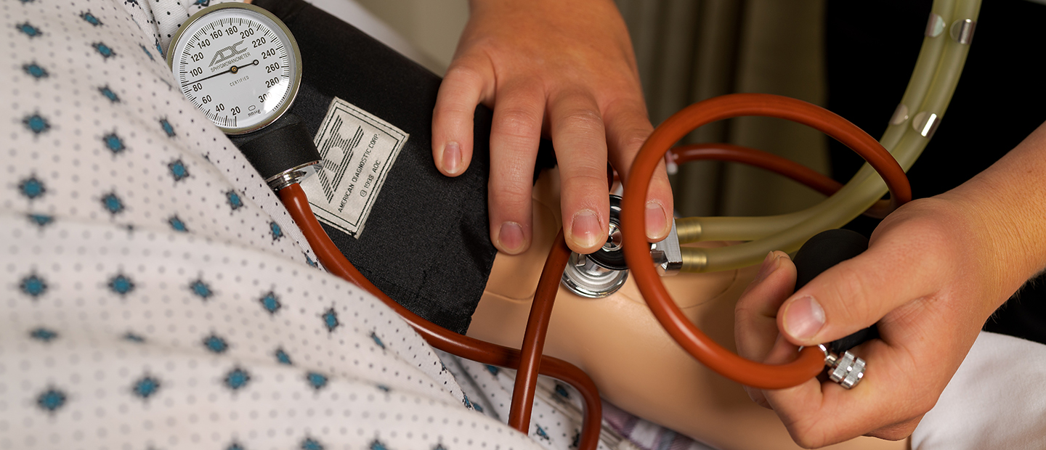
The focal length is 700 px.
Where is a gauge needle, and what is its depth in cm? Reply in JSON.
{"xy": [222, 73], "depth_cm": 28.0}
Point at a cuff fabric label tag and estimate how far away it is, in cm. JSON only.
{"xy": [351, 165], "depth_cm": 29.2}
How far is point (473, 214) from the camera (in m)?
0.303
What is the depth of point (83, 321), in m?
0.181
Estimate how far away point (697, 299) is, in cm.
31.5
